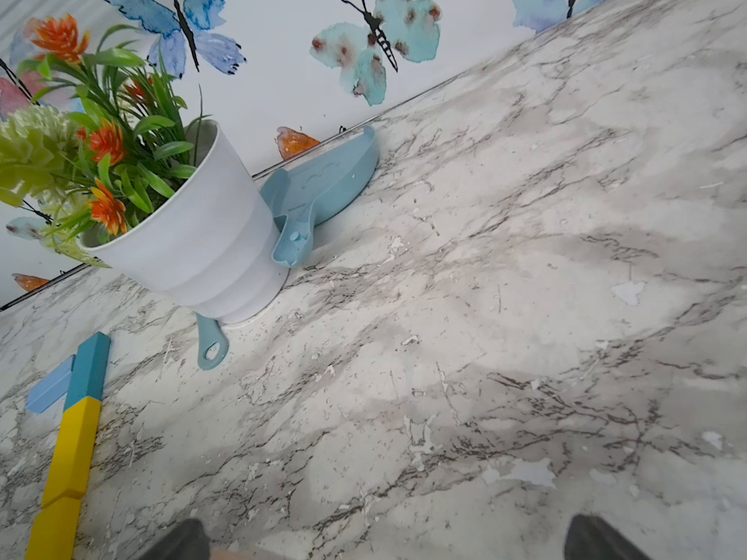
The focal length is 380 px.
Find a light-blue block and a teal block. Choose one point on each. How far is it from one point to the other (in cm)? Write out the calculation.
Light-blue block: pixel (49, 389), depth ~ 39.4 cm
Teal block: pixel (91, 359), depth ~ 38.9 cm
Difference in the image plane ~ 5.6 cm
Depth difference = 39.4 - 38.9 = 0.5 cm
Distance = sqrt(difference in the image plane**2 + depth difference**2) = sqrt(5.6**2 + 0.5**2) = 5.6 cm
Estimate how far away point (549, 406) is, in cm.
19.2
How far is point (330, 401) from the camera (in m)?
0.252
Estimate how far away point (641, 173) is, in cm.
24.3
